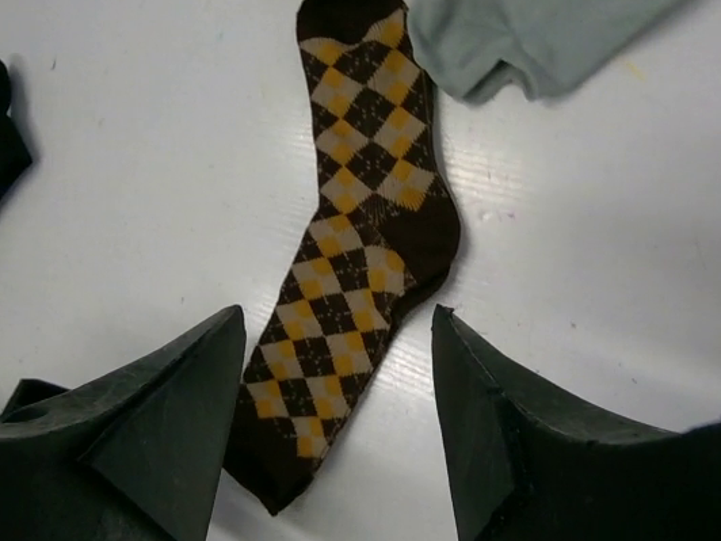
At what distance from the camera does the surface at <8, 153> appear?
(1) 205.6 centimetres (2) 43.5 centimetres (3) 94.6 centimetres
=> 2
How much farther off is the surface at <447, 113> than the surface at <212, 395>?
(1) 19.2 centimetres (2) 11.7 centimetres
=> 1
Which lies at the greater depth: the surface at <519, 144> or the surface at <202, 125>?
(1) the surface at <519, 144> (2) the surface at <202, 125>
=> 2
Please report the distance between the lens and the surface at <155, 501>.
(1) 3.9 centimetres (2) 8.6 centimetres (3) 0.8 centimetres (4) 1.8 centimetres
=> 2
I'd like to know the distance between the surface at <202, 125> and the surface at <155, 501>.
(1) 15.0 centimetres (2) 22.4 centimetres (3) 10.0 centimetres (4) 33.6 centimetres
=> 4
